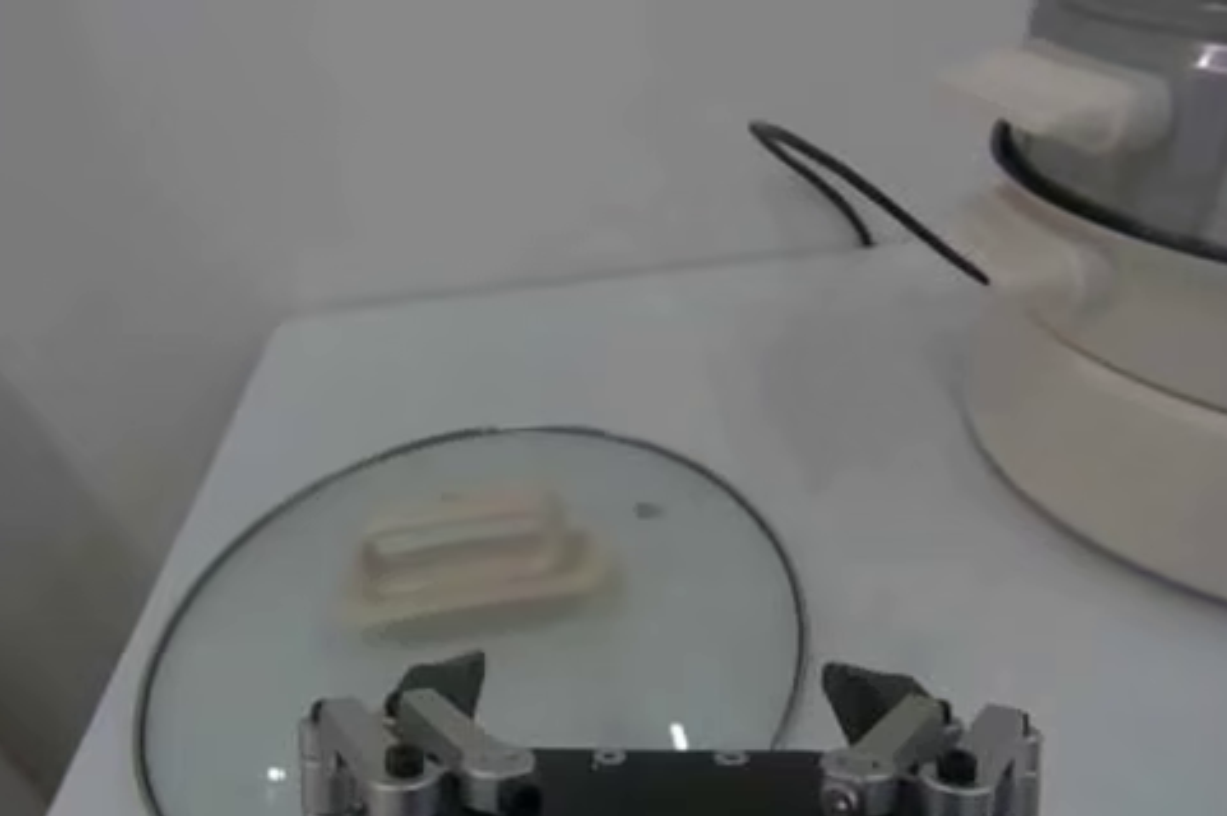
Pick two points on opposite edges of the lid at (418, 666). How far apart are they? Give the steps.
True span ≈ 28.0 cm
Edges: (141, 785), (760, 520)
Apparent span = √((760 - 141)² + (785 - 520)²) = 673 px
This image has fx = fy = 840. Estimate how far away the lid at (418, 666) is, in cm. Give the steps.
Depth = focal length × true span / apparent span = 840 × 28.0 / 673 = 34.9 cm
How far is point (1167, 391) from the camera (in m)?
0.324
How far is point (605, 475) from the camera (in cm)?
43.8
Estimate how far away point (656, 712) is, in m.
0.323
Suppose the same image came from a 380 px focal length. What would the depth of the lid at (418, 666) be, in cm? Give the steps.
Depth = focal length × true span / apparent span = 380 × 28.0 / 673 = 15.8 cm
